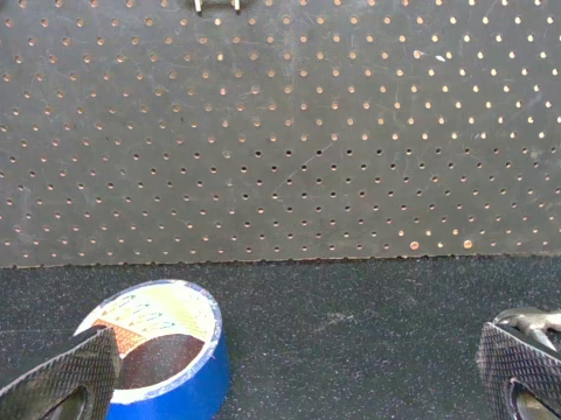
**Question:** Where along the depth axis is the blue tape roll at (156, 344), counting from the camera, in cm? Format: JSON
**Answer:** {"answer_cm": 28.7}

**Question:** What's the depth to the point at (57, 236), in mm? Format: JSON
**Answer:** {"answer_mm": 359}

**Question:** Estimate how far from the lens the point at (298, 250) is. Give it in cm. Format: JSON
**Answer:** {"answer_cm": 36.0}

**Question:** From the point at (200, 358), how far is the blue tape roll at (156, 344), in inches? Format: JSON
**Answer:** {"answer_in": 3.2}

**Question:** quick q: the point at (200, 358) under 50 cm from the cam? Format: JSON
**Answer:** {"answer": true}

